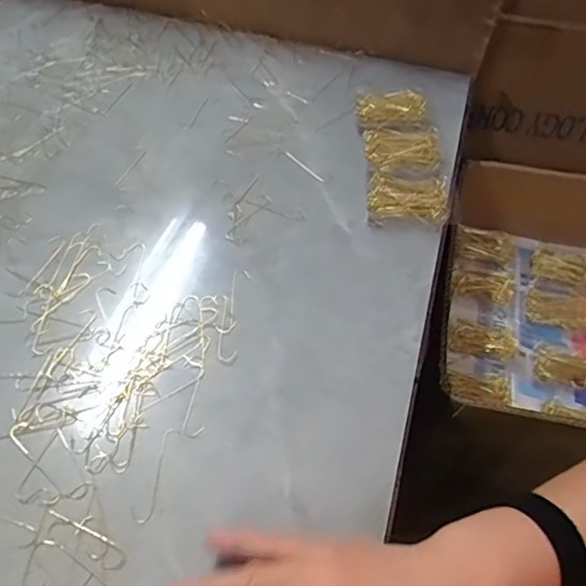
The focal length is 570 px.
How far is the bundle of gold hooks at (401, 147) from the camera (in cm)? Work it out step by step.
Edge pixels: (365, 150), (439, 149)
Real span: about 7.3 cm
Span in pixels = sqrt((439 - 365)^2 + (150 - 149)^2) = 74 px
Depth = focal length * real span / span in pixels = 570 * 7.3 / 74 = 56.2 cm
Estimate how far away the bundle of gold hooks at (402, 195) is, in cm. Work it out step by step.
Edge pixels: (367, 197), (448, 199)
Real span: about 7.5 cm
Span in pixels = sqrt((448 - 367)^2 + (199 - 197)^2) = 81 px
Depth = focal length * real span / span in pixels = 570 * 7.5 / 81 = 52.8 cm
